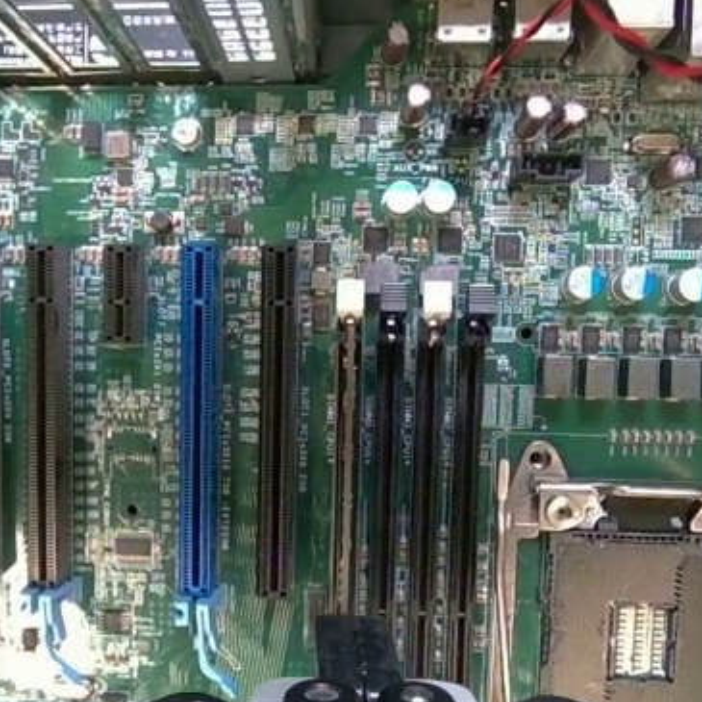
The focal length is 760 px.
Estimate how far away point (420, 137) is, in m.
0.19
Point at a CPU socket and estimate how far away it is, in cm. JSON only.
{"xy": [649, 591], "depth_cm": 19.4}
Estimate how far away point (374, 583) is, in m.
0.20
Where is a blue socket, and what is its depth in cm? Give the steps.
Location: (199, 414)
Edge pixels: (196, 599), (203, 241)
Apparent size = sqrt((203 - 196)**2 + (599 - 241)**2) = 358 px
Physical size ~ 9.1 cm
Distance from the camera = focal length * physical size / apparent size = 760 * 9.1 / 358 = 19.3 cm
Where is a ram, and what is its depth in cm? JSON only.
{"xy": [424, 474], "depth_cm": 19.5}
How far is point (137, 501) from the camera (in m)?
0.20
